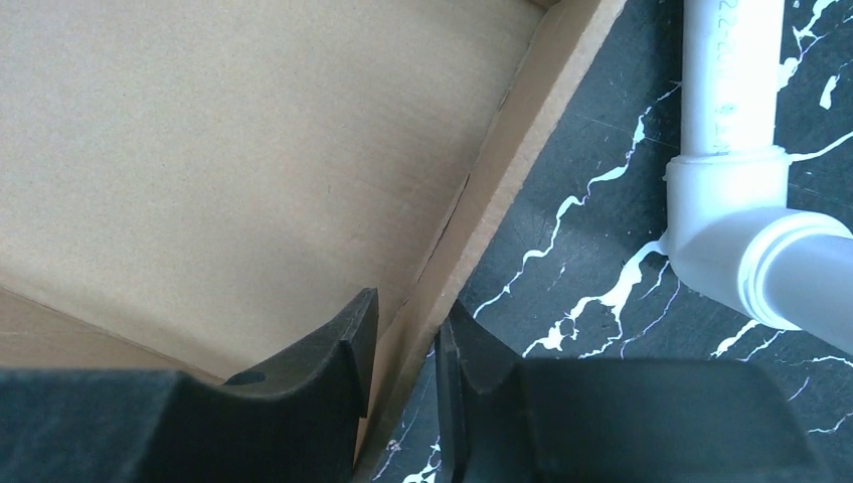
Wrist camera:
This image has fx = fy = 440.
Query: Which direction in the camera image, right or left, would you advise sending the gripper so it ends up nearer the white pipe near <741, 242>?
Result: right
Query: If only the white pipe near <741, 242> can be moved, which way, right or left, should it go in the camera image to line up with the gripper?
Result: left
